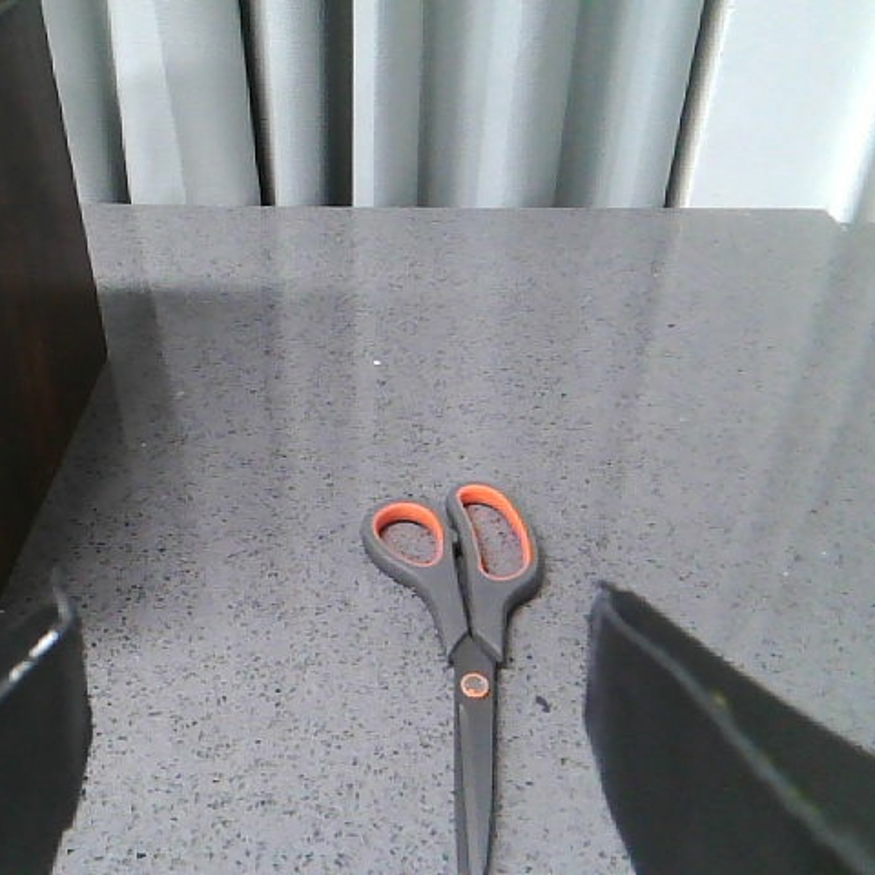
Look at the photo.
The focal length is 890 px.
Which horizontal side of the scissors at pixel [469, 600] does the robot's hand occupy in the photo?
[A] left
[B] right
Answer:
A
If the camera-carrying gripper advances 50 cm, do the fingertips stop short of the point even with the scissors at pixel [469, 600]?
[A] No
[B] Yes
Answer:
A
